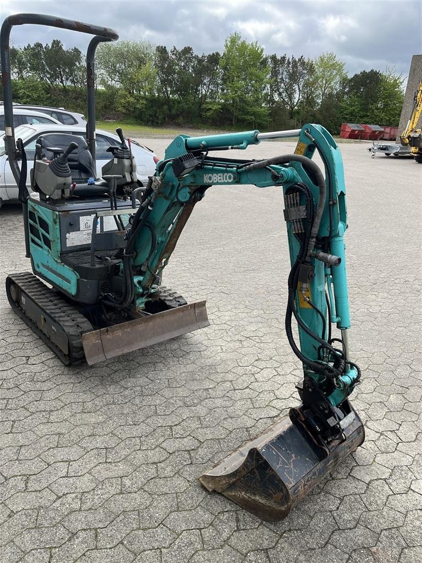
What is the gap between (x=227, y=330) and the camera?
5.54 metres

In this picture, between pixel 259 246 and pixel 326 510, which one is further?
pixel 259 246

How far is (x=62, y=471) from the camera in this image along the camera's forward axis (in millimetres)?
3314

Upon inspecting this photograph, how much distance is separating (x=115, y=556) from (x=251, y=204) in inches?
427

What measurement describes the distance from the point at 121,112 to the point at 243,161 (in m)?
47.9

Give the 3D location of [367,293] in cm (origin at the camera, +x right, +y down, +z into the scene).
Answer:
(230, 17, 687)

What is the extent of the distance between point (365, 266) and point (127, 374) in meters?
5.10

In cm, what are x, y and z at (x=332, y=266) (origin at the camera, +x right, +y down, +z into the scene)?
(77, -10, 295)

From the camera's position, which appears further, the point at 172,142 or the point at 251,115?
the point at 251,115

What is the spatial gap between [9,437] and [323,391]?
242 centimetres

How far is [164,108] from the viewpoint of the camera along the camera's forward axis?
46.7m

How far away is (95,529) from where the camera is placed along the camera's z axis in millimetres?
2865

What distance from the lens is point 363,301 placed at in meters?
6.59

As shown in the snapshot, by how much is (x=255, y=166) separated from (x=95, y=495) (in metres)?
2.44

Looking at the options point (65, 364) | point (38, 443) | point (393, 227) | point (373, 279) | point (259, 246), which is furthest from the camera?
point (393, 227)

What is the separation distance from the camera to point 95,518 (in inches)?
116

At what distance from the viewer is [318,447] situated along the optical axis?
10.4ft

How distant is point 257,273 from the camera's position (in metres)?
7.53

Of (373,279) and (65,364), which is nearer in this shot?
(65,364)

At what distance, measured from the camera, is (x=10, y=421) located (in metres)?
3.80

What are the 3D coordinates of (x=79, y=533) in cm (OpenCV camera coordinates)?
(-80, 153, 284)

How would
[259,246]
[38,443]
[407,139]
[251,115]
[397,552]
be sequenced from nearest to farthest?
[397,552], [38,443], [259,246], [407,139], [251,115]

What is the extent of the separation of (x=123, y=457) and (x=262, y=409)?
50.5 inches
